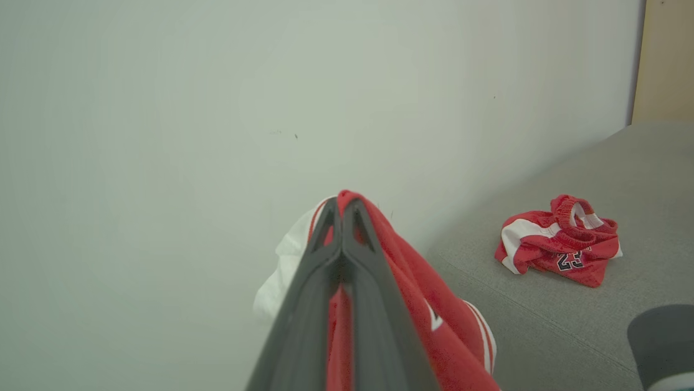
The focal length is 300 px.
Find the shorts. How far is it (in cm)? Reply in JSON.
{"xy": [559, 248], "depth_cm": 45.3}
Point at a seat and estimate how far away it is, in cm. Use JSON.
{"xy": [656, 184], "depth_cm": 61.7}
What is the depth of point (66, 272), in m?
0.44
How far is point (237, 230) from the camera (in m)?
0.55
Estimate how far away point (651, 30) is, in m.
1.02
